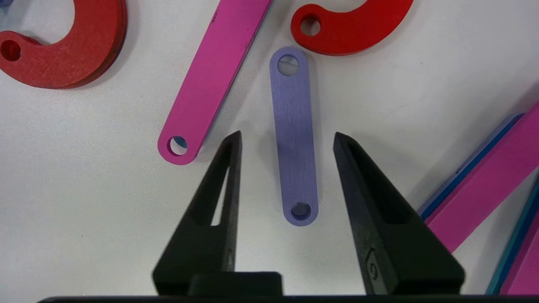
Prompt: If a cloth is pulled across the picture starting from the left edge, which gets covered first: the pink bar at pixel (x=210, y=80) or the short purple bar at pixel (x=294, y=139)?
Response: the pink bar

Prompt: To stack the short purple bar at pixel (x=294, y=139) on top of the pink bar at pixel (x=210, y=80), which way across the picture must the short purple bar at pixel (x=294, y=139) be moved, right or left?
Response: left

